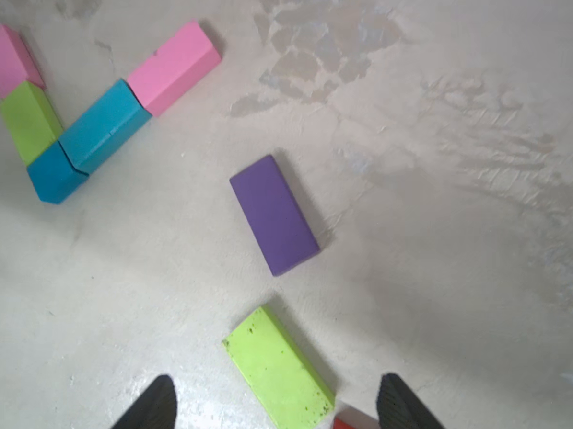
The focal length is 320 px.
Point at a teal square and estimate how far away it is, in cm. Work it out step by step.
Location: (55, 176)
Edges: (37, 157), (70, 193)
Span in pixels = sqrt((70 - 37)^2 + (193 - 157)^2) = 49 px
Real span: about 3.3 cm
Depth = focal length * real span / span in pixels = 320 * 3.3 / 49 = 21.6 cm
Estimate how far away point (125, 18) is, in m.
0.252
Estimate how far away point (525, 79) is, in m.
0.183
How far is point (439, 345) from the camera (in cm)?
16.9
